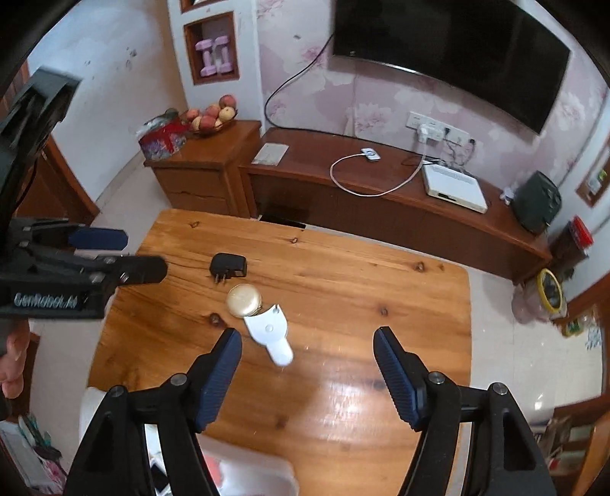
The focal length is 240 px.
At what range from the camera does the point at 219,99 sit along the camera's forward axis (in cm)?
88.4

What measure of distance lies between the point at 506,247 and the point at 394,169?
27.76 inches

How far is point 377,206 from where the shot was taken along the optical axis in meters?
0.95

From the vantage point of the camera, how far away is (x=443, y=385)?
2.71 inches

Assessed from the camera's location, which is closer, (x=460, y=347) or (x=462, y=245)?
(x=460, y=347)

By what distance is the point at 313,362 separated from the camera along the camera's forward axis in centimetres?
30.2

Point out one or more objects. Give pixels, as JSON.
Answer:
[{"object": "white tray", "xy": [251, 473]}]

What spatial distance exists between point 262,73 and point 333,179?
0.67 meters

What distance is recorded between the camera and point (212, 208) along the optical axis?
1059 mm

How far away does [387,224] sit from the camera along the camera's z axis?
3.391 feet

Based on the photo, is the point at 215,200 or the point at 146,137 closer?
the point at 146,137

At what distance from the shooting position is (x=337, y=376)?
0.959 feet

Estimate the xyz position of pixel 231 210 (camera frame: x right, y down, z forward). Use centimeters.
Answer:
(-36.2, -27.8, 103.7)

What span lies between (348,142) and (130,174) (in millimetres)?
1874

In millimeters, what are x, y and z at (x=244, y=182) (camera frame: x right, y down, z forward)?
(-294, -400, 1010)

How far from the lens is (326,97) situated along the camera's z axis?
2.950 feet

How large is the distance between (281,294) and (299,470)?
260 millimetres

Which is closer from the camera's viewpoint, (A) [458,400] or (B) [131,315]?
(A) [458,400]
